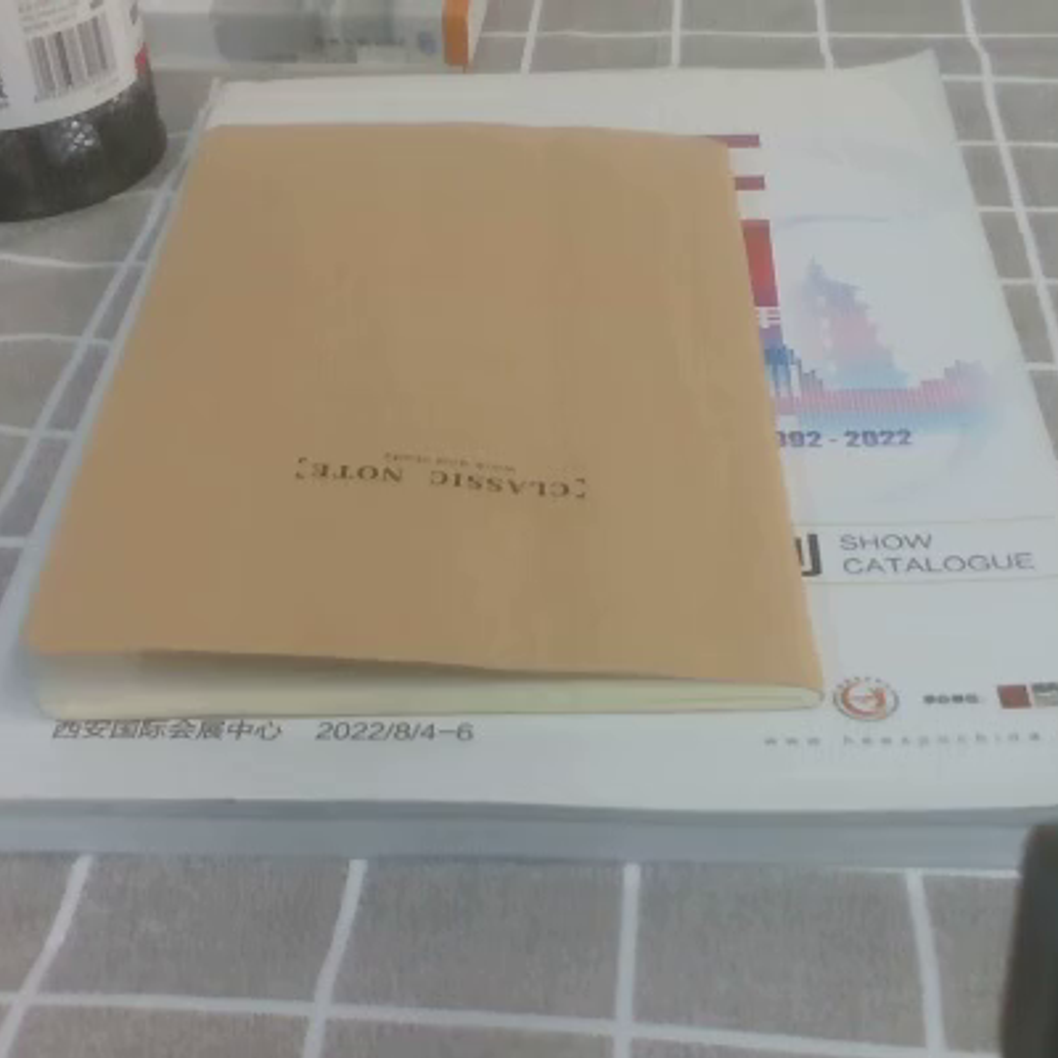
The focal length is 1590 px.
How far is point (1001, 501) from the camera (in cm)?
32.9
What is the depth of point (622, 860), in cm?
27.7
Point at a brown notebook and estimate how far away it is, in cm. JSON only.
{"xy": [432, 456], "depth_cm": 32.3}
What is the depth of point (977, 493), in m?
0.330
